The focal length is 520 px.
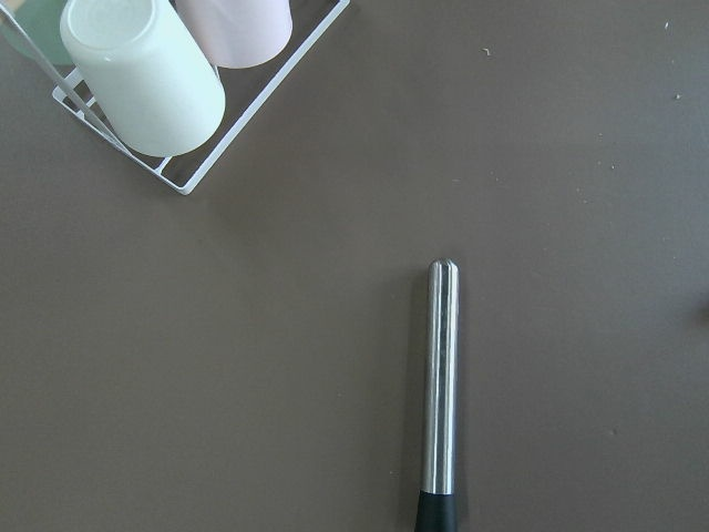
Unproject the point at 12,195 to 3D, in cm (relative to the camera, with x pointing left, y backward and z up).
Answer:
(26.9, -40.4, 5.8)

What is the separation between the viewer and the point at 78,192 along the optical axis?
408 millimetres

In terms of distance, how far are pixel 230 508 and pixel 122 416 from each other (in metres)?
0.105

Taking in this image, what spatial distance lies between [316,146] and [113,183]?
6.49 inches

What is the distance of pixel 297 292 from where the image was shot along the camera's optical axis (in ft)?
1.335

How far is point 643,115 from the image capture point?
45.6 cm

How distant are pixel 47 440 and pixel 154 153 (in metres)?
0.226

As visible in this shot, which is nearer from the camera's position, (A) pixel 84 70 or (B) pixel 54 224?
(A) pixel 84 70

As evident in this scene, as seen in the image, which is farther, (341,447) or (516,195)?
(516,195)

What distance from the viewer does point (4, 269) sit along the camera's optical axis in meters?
0.394

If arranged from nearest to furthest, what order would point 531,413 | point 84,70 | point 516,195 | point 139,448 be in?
1. point 84,70
2. point 139,448
3. point 531,413
4. point 516,195

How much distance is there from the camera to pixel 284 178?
1.385 feet

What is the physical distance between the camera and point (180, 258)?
405mm

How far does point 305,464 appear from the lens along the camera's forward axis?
1.263 feet

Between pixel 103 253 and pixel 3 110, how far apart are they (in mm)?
147

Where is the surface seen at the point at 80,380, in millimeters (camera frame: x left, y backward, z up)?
(205, -384, -83)

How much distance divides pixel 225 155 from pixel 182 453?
23.4 cm

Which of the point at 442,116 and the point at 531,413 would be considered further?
the point at 442,116

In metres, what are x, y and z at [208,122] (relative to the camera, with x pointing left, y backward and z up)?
(0.092, -0.324, 0.092)

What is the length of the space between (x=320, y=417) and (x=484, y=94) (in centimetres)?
30.4

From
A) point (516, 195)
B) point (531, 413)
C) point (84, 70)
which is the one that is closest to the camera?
point (84, 70)

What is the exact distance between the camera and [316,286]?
409 mm

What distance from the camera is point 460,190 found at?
1.416 ft
